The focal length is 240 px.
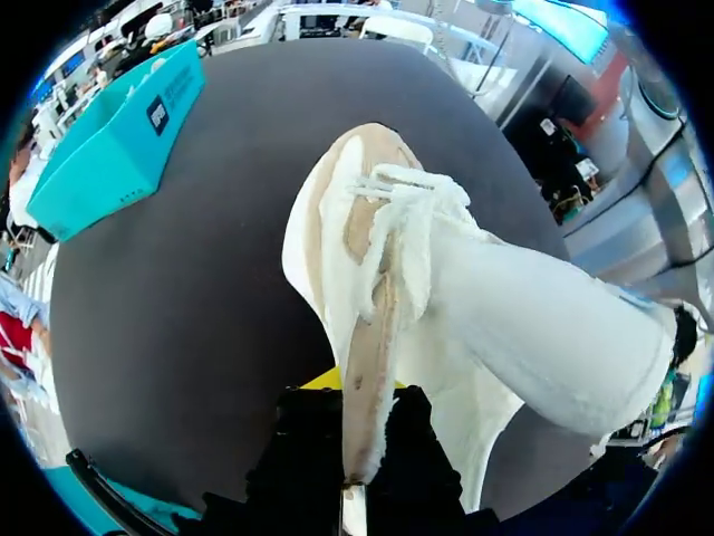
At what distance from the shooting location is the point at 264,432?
0.170 meters

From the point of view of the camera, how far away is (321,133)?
11.43 inches

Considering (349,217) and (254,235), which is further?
(254,235)

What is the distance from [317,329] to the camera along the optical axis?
0.686 ft

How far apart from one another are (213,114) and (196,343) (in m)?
0.375

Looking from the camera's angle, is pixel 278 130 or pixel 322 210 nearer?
pixel 322 210

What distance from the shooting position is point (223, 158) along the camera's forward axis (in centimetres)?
25.9

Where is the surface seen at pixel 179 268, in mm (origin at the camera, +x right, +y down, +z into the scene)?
(-191, -5, 206)

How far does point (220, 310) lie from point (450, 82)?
2.307 ft

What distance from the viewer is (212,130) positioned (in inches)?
10.85

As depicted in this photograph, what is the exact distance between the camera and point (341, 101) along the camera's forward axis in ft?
1.068

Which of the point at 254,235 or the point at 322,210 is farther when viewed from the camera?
the point at 254,235

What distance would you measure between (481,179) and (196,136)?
1.497 ft

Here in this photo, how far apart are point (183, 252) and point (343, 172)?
0.686 feet

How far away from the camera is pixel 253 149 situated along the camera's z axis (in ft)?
0.880

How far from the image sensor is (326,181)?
124 mm

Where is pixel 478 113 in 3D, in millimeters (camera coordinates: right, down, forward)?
(279, -362, 388)
